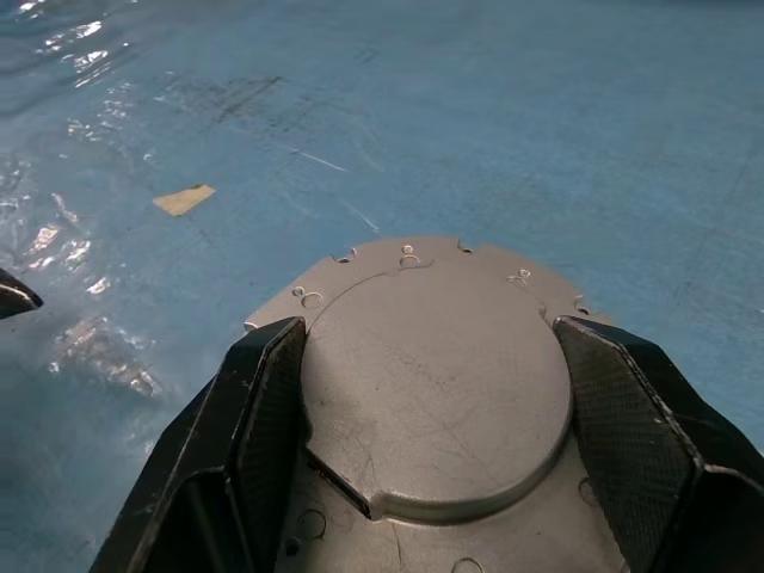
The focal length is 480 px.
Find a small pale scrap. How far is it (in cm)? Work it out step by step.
Location: (182, 202)
Edges: (162, 208), (214, 192)
Size in the image = √((214 - 162)² + (208 - 192)²) = 54 px
Actual size ≈ 3.1 cm
Depth = focal length × actual size / size in the image = 480 × 3.1 / 54 = 27.6 cm
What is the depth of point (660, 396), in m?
0.07
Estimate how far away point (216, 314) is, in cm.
20.6
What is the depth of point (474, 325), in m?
0.10
